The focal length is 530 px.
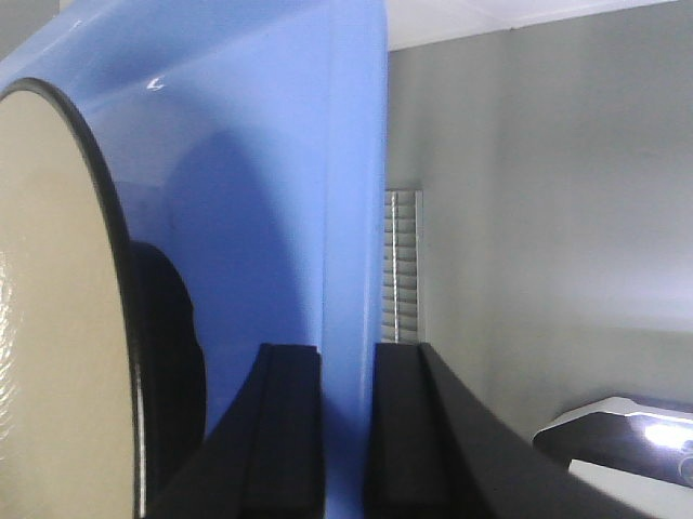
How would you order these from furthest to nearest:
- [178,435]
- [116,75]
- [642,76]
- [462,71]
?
[462,71]
[642,76]
[116,75]
[178,435]

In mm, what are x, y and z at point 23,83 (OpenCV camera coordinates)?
(-98, -48, 163)

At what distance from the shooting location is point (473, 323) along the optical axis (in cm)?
116.9

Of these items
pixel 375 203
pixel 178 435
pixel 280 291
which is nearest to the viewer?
pixel 375 203

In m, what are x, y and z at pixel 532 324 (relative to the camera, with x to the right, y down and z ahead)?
(0.384, 0.172, 1.110)

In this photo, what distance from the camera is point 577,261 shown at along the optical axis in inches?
41.07

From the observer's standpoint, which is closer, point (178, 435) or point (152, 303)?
point (178, 435)

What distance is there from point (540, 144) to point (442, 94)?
23.1 cm

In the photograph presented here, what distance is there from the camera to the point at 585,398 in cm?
106.0

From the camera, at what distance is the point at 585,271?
3.404 ft

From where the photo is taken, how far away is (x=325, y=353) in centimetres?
11.4

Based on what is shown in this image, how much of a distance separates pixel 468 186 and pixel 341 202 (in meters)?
1.068

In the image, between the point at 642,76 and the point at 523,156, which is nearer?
the point at 642,76

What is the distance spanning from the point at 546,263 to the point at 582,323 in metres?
0.134

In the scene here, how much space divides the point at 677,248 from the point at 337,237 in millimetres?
1005

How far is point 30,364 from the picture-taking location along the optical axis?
222mm

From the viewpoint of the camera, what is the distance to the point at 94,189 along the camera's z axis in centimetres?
13.5

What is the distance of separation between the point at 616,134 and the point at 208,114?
3.219 feet

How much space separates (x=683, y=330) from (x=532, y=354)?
0.910 feet

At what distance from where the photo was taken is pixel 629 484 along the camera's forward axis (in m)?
0.850

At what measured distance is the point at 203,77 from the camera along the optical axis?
0.633 ft

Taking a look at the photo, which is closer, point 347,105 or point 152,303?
point 347,105

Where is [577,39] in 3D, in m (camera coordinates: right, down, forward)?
(0.437, -0.383, 1.020)
